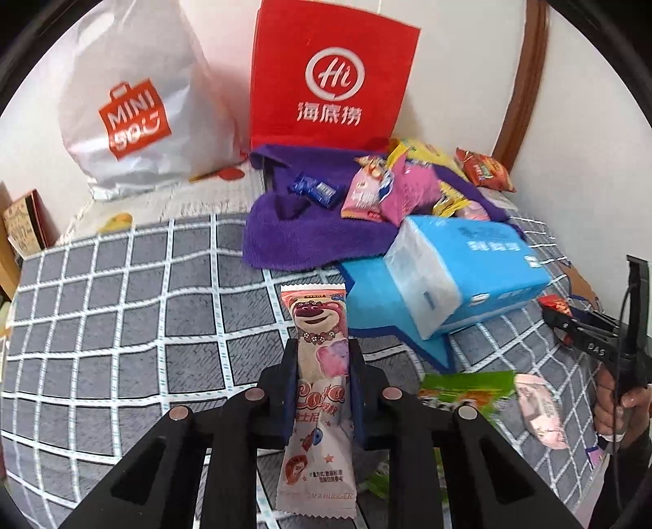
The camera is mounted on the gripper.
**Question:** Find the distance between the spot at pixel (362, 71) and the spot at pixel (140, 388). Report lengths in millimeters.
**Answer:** It comes to 430 millimetres.

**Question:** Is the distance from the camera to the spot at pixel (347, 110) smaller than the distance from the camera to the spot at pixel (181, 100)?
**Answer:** no

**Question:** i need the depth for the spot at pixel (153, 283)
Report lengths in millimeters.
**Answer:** About 170 millimetres.

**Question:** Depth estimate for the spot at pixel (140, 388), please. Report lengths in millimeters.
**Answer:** About 117 millimetres from the camera.

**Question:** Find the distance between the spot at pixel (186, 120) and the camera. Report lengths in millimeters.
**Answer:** Around 225 millimetres.

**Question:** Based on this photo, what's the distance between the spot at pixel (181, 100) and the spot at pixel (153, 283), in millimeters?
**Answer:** 218 millimetres or so.

